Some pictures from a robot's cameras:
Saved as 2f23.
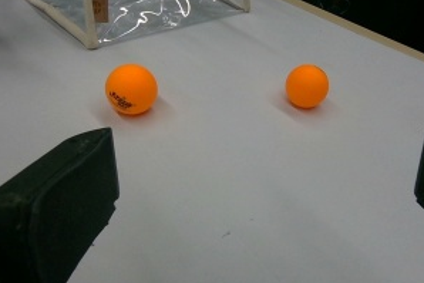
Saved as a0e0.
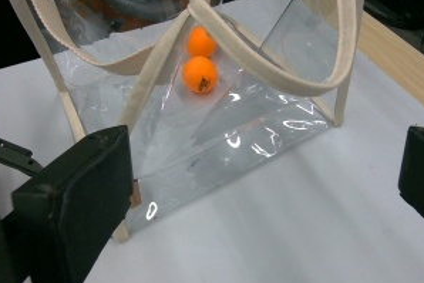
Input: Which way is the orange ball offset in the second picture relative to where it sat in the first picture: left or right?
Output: right
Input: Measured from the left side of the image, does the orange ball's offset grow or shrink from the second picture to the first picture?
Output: shrink
